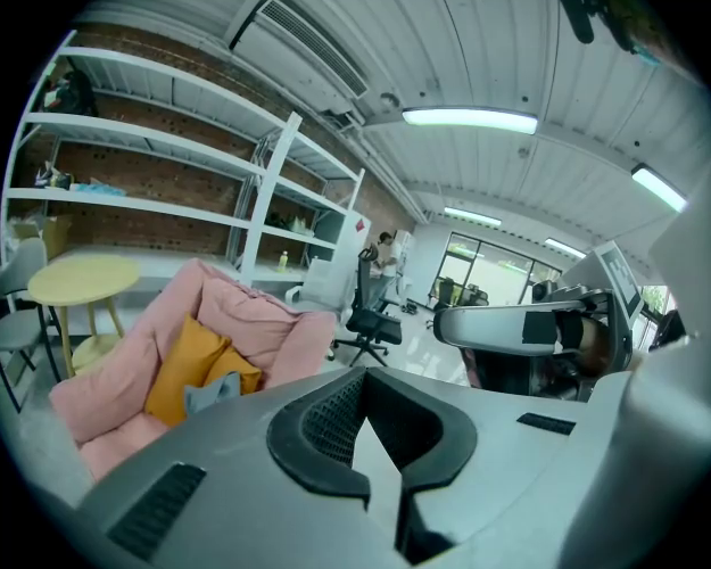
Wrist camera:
[request] Please determine whether the cloth near [215, 394] is closer to the camera than pixel [215, 196]. Write 1 for yes and 0 for no.
[reply] 1
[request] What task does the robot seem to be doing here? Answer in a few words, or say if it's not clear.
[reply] No clear task visible
[request] Range to pixel [378, 182]? (in meters)
[reply] 3.31 m, roughly.
[request] What's the distance between pixel [300, 138] and the cloth near [215, 394]? (in meters)
[reply] Looks like 1.83 m.
[request] From the camera, how far is pixel [300, 138]? (in meters)
[reply] It's 1.24 m away.
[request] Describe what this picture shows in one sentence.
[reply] A wide-angle view of a bright workshop-like room with white shelves along a brick wall, a pink sofa with cushions, a round yellow table, a black office chair, a person in the background, and grey robot parts up close.
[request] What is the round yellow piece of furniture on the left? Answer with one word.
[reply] Table
